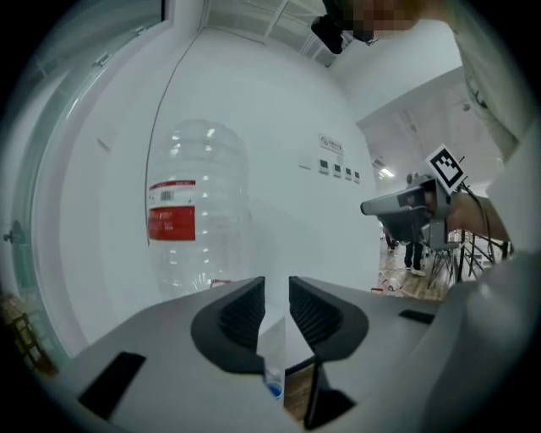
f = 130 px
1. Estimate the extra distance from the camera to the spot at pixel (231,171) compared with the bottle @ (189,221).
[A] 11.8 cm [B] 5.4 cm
B
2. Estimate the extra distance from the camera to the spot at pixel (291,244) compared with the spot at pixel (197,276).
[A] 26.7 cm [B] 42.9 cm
B
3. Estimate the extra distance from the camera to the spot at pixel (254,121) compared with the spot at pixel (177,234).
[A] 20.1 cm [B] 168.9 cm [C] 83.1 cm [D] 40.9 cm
D
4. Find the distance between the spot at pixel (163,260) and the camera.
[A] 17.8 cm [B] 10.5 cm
A
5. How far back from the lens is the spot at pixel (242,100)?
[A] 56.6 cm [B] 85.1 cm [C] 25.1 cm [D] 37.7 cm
A
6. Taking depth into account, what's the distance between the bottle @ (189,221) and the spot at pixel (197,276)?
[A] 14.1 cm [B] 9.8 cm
B
